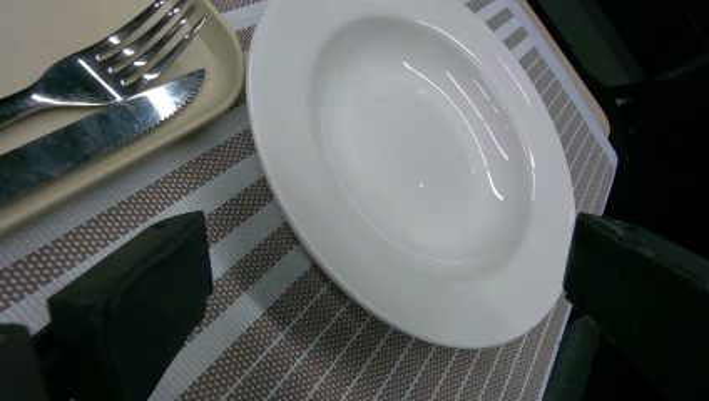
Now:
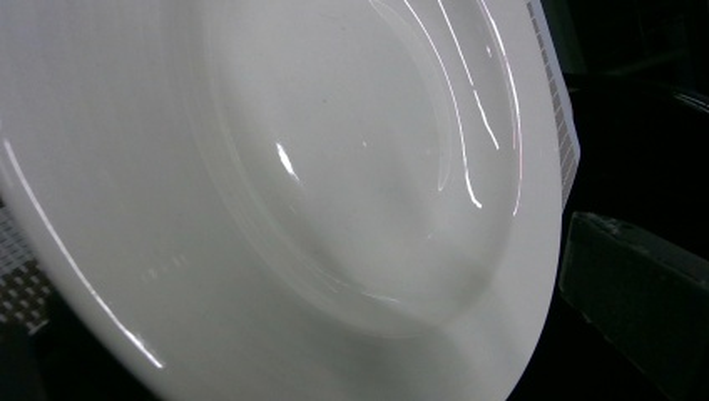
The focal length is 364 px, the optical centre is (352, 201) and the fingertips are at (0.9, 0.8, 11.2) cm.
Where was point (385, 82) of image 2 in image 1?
[423, 134]
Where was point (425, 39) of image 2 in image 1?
[451, 105]
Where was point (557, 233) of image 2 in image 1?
[570, 220]
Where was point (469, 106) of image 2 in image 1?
[484, 137]
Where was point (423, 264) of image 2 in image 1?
[464, 240]
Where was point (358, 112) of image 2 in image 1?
[407, 154]
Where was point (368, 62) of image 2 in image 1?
[410, 125]
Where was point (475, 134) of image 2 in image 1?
[491, 152]
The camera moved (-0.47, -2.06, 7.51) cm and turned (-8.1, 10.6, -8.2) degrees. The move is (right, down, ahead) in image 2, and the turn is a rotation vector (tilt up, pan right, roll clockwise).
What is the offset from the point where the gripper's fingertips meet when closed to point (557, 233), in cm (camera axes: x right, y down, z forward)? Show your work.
Match in image 1: (570, 220)
Lens distortion: small
Corrected for the turn = (570, 220) rotated by (8.1, -10.6, 8.2) degrees = (486, 193)
Shift in x = 486 − 557 = -71 px
Pixels from centre = 486 − 352 = 134 px
Depth = (focal length × move right − pixels from centre × move ahead) / shift = (364 × (-0.47) − 134 × 7.51) / (-71) = (-171.08 − 1006.34) / (-71) = -1177.42 / (-71) = 16.6 cm
Right of the camera = (x − centre x) × depth / focal length = (557 − 352) × 16.6 / 364 = 9.3 cm
Down from the camera = (y − centre y) × depth / focal length = (233 − 201) × 16.6 / 364 = 1.5 cm
Offset = (right, down, depth) − fingertips = (9.3, 1.5, 16.6) − (0.9, 0.8, 11.2) = (8.4, 0.7, 5.4) cm
If I closed now, would that point be between the fingertips? no
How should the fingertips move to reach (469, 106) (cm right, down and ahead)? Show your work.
Match in image 1: (484, 137)
Lens distortion: small
Corrected for the turn = (484, 137) rotated by (8.1, -10.6, 8.2) degrees = (426, 102)
Shift in x = 426 − 469 = -43 px
Pixels from centre = 426 − 352 = 74 px
Depth = (focal length × move right − pixels from centre × move ahead) / shift = (364 × (-0.47) − 74 × 7.51) / (-43) = (-171.08 − 555.74) / (-43) = -726.82 / (-43) = 16.9 cm
Right of the camera = (x − centre x) × depth / focal length = (469 − 352) × 16.9 / 364 = 5.4 cm
Down from the camera = (y − centre y) × depth / focal length = (106 − 201) × 16.9 / 364 = -4.4 cm
Offset = (right, down, depth) − fingertips = (5.4, -4.4, 16.9) − (0.9, 0.8, 11.2) = (4.5, -5.2, 5.7) cm
If I closed now, would that point be between the fingertips? no
